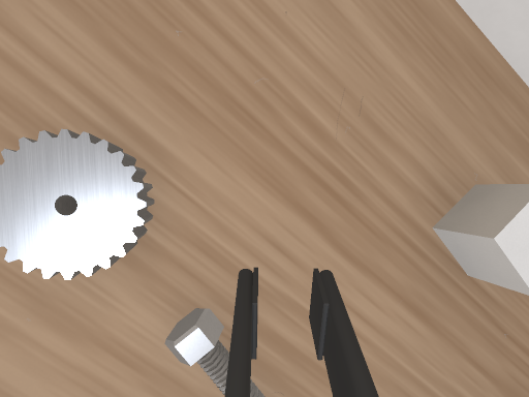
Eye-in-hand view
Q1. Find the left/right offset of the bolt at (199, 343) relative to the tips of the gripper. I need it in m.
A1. 0.031 m left

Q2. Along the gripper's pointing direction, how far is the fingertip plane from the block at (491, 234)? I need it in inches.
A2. 0.8 in

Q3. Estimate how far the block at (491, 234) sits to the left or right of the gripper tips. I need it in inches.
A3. 3.4 in right

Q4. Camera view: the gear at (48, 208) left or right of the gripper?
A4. Left

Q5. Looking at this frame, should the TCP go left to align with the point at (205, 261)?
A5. Yes

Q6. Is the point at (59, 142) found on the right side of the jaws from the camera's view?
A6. No

